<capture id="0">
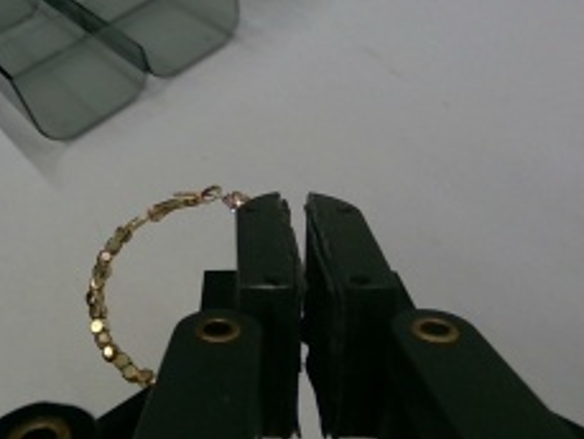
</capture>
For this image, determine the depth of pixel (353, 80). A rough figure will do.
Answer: 0.27m.
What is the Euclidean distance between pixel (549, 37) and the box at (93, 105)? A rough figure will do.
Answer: 0.23m.
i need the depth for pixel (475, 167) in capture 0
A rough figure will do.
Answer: 0.23m.
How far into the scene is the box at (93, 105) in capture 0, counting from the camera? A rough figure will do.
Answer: 0.26m.
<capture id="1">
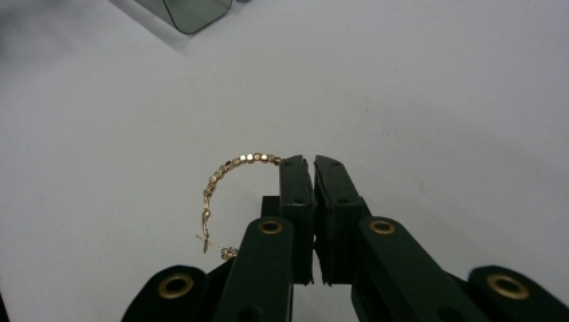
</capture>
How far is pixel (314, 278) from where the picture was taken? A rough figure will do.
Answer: 0.14m.
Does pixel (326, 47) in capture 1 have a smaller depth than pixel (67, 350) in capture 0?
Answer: No.
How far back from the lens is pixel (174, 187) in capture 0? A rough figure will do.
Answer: 0.23m.
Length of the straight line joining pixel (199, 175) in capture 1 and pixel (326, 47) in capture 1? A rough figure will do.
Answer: 0.14m.
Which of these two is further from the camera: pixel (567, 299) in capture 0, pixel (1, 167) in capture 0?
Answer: Pixel (1, 167) in capture 0.
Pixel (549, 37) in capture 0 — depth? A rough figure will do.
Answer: 0.28m.
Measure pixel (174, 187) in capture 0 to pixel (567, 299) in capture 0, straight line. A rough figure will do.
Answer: 0.15m.
